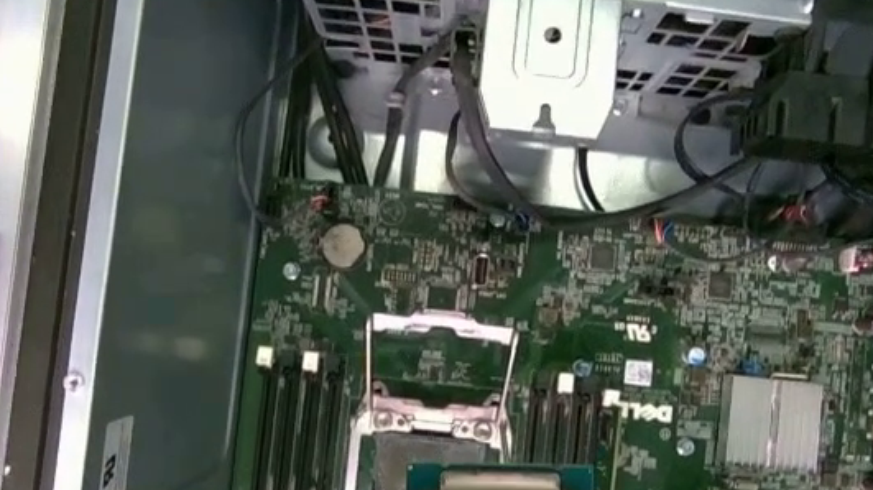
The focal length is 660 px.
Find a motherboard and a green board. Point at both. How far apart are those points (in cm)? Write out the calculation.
Motherboard: pixel (714, 375), depth: about 31.1 cm
Green board: pixel (607, 306), depth: about 31.1 cm
Offset in the image plane: about 6.1 cm
Depth offset = 31.1 - 31.1 = 0.0 cm
Straight-line distance = sqrt(offset in the image plane^2 + depth offset^2) = sqrt(6.1^2 + 0.0^2) = 6.1 cm
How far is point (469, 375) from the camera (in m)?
0.308
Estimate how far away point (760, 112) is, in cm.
24.9
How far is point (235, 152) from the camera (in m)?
0.266
